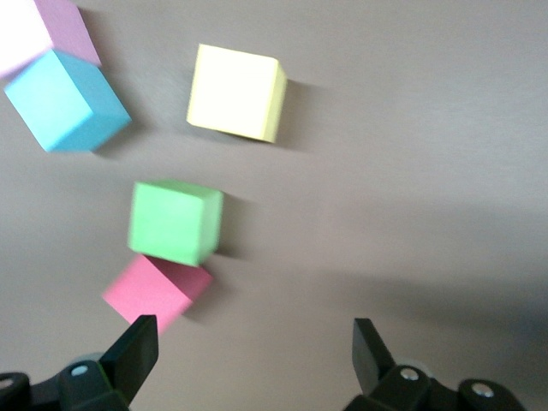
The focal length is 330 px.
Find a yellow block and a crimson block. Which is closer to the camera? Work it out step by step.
Yellow block: pixel (235, 92), depth ≈ 25.0 cm
Crimson block: pixel (154, 291), depth ≈ 29.2 cm
Depths: 25.0 < 29.2
Closer to the camera: yellow block
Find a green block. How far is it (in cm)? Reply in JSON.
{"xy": [175, 221], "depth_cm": 27.7}
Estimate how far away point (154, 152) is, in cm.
33.4
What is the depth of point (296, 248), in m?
0.330
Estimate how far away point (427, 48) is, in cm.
28.5
